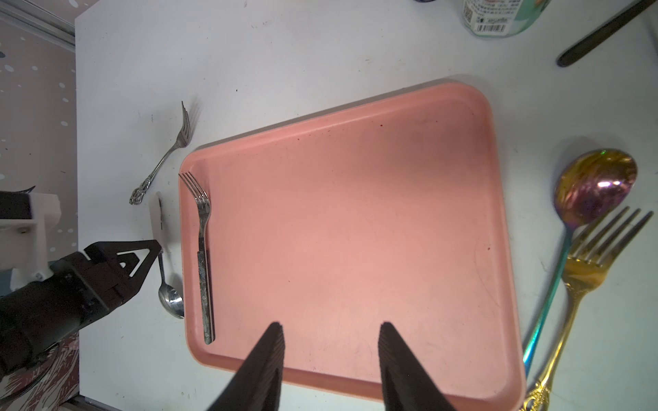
In a list sorted by increasing x-coordinate, would an object exactly at the image centre come after or before the spoon at <597, 180>? Answer in JSON. -> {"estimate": "before"}
A person stands across from the camera looking straight at it. To that person, is the spoon at <597, 180> on the right or left side of the ornate silver fork at <183, 137>? Answer in JSON. -> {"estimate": "left"}
Moving straight at a fixed speed, which of the spoon at <597, 180> or the ornate silver fork at <183, 137> would take the camera fewer seconds to touch? Answer in JSON. -> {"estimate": "the spoon"}
